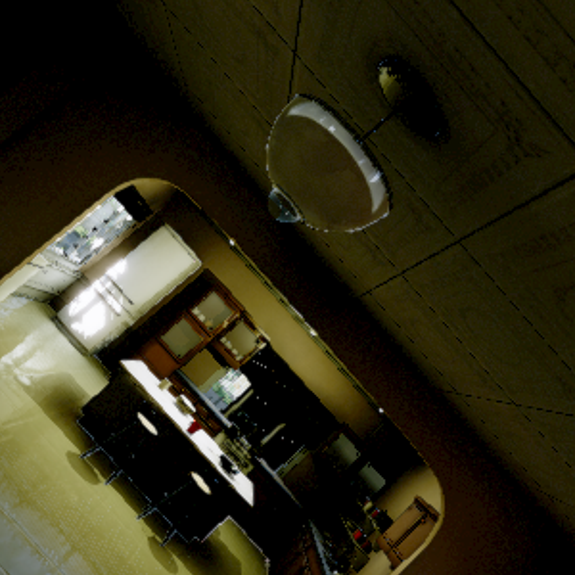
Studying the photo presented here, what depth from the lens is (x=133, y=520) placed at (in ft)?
19.1

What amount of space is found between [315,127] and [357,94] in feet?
2.07

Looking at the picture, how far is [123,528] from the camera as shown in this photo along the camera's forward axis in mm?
5482

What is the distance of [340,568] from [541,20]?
7.78 metres

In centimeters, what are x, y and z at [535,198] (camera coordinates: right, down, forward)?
(75, -26, 181)

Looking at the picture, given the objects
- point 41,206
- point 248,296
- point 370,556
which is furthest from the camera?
point 248,296

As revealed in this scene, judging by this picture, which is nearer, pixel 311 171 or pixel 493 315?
pixel 311 171

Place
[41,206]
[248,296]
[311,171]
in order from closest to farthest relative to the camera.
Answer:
[311,171] < [41,206] < [248,296]

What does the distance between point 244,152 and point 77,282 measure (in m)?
6.39

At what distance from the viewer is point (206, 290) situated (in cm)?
1021

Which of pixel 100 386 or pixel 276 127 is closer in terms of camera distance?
pixel 276 127

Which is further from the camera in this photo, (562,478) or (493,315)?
(562,478)

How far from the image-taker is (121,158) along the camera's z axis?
5295 millimetres

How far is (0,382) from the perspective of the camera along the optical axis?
228 inches

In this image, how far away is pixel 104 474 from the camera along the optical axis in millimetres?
6138

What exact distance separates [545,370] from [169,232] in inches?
296

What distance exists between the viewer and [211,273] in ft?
33.6

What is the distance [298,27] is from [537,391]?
2002 millimetres

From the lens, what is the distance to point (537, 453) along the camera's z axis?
375 cm

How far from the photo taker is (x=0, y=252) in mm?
5160

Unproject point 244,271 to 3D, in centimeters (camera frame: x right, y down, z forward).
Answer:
(-68, -24, 1027)

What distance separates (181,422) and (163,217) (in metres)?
4.50

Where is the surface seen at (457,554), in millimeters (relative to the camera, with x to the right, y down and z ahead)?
(1464, 2298, 5053)
